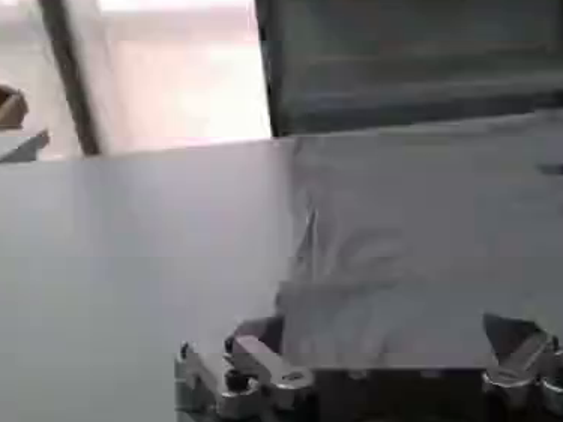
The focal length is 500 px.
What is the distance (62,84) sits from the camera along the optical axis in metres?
1.805

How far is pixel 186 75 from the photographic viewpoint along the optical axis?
5.732ft

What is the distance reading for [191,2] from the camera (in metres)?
1.644

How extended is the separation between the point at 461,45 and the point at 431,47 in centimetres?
9.7

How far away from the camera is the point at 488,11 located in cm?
143.6

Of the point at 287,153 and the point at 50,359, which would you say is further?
the point at 287,153

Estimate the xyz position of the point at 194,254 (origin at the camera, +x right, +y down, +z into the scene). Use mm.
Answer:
(-67, 35, 410)

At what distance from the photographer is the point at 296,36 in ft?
4.863

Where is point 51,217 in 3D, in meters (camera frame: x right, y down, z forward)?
(-0.219, 0.005, 0.517)

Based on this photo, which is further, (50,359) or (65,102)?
(65,102)

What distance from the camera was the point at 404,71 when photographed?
4.387 ft

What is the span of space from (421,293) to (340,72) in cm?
116.8

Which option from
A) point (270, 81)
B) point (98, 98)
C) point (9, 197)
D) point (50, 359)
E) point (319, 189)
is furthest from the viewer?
point (98, 98)

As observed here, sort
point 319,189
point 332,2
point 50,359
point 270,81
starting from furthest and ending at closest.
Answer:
point 332,2
point 270,81
point 319,189
point 50,359

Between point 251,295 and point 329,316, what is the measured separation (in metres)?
0.065

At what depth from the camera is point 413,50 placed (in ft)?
4.889

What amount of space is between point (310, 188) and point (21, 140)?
1.716ft

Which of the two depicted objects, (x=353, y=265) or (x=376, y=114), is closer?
(x=353, y=265)

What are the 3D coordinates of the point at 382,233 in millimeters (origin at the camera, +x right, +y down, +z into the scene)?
(83, 18, 397)

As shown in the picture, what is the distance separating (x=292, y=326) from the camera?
299 mm

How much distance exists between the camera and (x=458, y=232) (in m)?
0.383

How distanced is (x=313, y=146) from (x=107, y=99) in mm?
1385

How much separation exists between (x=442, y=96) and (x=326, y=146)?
26.44 inches
